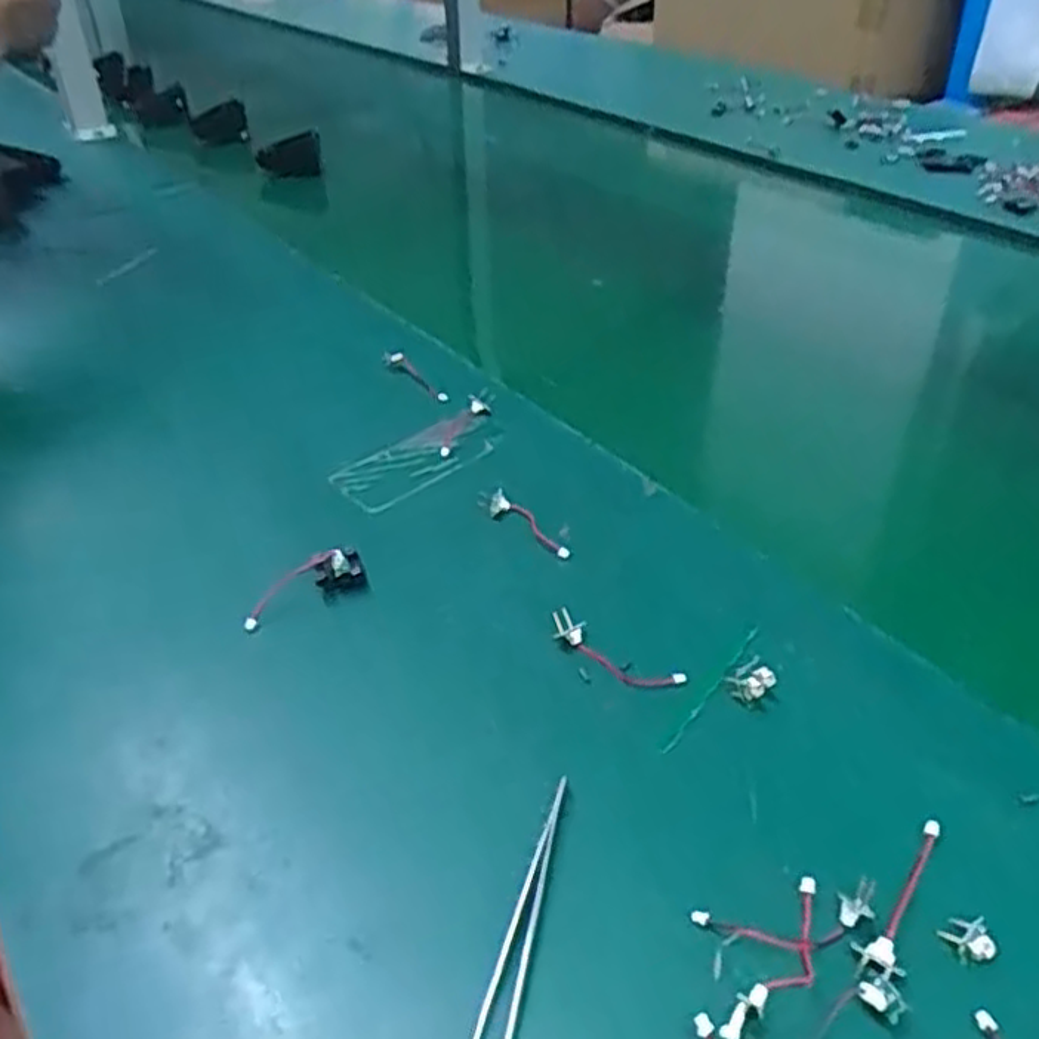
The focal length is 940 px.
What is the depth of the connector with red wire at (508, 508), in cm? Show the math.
Endpoints: (488, 497), (569, 559)
Real span ≈ 5.0 cm
Span in the image = √((569 - 488)² + (559 - 497)²) = 102 px
Distance = focal length × real span / span in the image = 940 × 5.0 / 102 = 46.1 cm
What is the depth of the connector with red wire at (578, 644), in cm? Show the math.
Endpoints: (552, 613), (685, 685)
Real span ≈ 6.3 cm
Span in the image = √((685 - 552)² + (685 - 613)²) = 151 px
Distance = focal length × real span / span in the image = 940 × 6.3 / 151 = 39.2 cm
